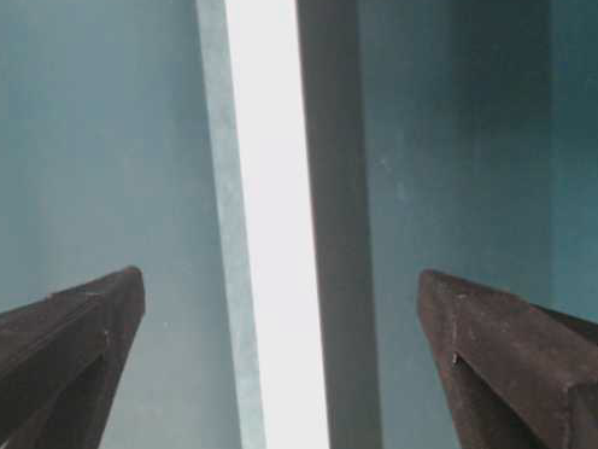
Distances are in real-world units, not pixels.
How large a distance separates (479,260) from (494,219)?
0.48 inches

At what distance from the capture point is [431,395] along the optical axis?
0.756ft

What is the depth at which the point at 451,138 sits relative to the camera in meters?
0.215

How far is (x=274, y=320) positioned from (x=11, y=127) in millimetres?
87

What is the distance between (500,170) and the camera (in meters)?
0.217

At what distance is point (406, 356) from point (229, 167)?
0.249 ft

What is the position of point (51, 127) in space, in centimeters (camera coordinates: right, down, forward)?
(-6.6, -2.6, 20.9)

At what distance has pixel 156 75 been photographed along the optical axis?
0.207m

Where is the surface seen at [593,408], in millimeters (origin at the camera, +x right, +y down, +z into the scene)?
(31, 19, 82)

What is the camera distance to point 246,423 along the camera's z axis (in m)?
0.226

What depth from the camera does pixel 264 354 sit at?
8.41 inches

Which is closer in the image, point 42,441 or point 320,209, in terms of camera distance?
point 42,441

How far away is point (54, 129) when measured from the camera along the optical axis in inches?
8.22

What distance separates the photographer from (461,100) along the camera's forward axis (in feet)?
0.700

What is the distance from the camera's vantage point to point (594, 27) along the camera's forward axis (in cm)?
20.9

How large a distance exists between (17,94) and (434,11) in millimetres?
112

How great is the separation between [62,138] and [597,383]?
6.32 inches

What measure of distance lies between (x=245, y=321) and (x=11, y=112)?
0.084 meters

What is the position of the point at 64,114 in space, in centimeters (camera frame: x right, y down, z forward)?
(-6.3, -2.9, 20.8)

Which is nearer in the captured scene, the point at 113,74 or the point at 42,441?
the point at 42,441
